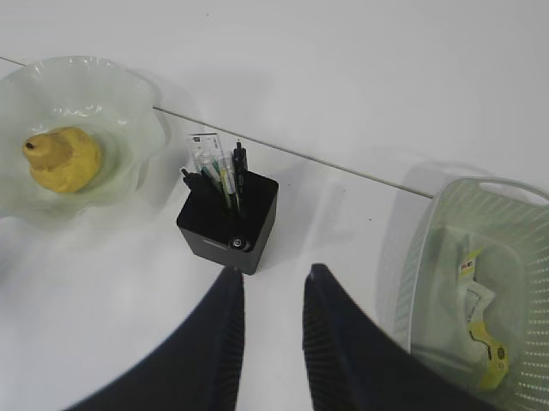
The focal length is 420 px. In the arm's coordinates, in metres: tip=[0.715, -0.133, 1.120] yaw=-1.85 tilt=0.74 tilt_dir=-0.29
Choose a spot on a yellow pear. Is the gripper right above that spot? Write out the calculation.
Yellow pear: at (63, 156)
Going straight down, the gripper lands at: (264, 311)
Offset right in the image ~ -0.209 m
Offset up in the image ~ 0.160 m
Image right, in the arm's axes = (cos(yaw), sin(yaw)) = (cos(-1.85), sin(-1.85)) = (-0.276, -0.961)
Image up, in the arm's axes = (-sin(yaw), cos(yaw)) = (0.961, -0.276)
Move = offset right * image right + offset up * image up = -0.209 * (-0.276, -0.961) + 0.160 * (0.961, -0.276) = (0.211, 0.157) m
Goal = tip + move = (0.715, -0.133) + (0.211, 0.157) = (0.926, 0.024) m
Distance to move = sqrt(0.211**2 + 0.157**2) = 0.263 m
Lined up (within 0.02 m)? 0.263 >= 0.02, so no
